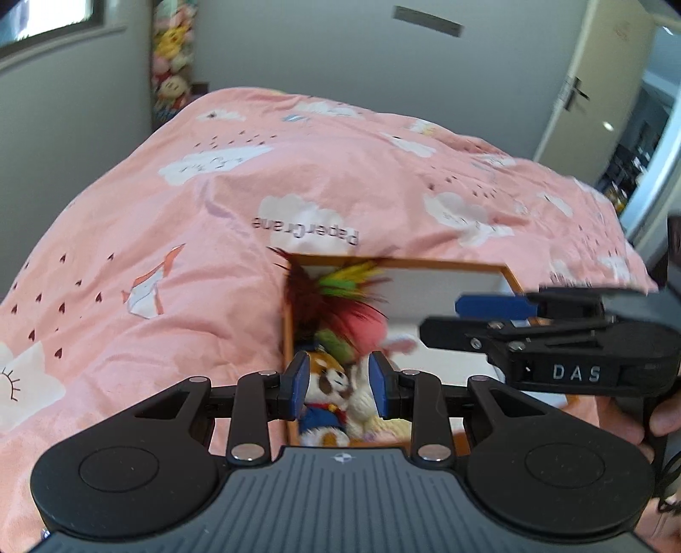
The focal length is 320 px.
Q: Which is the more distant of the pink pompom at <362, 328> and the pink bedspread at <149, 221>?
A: The pink bedspread.
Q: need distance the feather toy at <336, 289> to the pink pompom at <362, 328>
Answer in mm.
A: 51 millimetres.
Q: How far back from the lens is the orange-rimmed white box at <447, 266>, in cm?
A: 38.2 centimetres.
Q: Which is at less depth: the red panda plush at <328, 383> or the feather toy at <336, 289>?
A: The red panda plush.
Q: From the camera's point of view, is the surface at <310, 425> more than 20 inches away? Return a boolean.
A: False
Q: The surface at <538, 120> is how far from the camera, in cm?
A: 159.7 centimetres.
